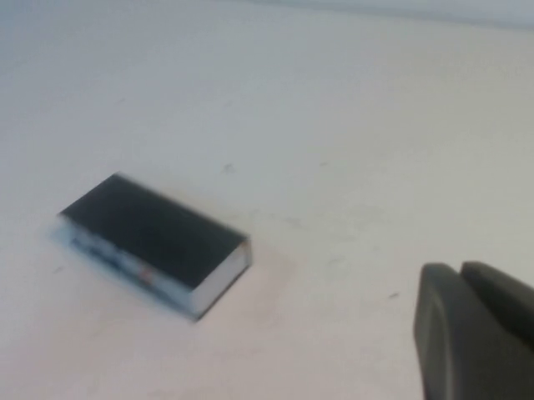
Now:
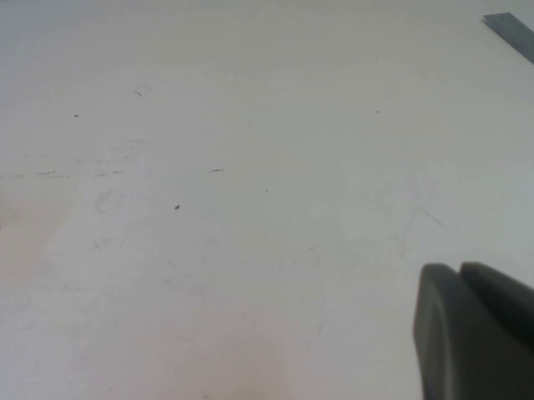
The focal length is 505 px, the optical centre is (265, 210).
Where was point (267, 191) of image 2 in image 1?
hidden
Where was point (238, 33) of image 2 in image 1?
[497, 93]
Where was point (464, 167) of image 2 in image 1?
out of view
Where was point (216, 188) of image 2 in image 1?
hidden
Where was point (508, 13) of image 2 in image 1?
out of view
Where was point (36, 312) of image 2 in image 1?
[290, 345]
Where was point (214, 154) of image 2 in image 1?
[453, 235]
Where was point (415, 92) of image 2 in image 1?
out of view
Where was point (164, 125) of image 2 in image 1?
[409, 188]
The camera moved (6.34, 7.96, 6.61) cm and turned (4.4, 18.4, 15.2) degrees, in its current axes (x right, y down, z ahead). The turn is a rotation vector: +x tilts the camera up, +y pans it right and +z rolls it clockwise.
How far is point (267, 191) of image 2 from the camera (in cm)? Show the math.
In image 1: hidden, so can't triangulate
Depth ≈ 37.6 cm
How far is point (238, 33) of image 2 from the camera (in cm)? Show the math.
In image 1: (497, 93)
Lens distortion: small
With the camera's turn undone = (497, 93) rotated by (-4.4, -18.4, -15.2) degrees = (291, 110)
Parallax in y = 110 - 33 = 77 px
Pixels from centre = 110 - 210 = -100 px
Depth = (focal length * move down - pixels from centre * move ahead) / parallax = (505 * 7.96 - (-100) * 6.61) / 77 = (4019.8 - (-661)) / 77 = 4680.8 / 77 = 60.8 cm
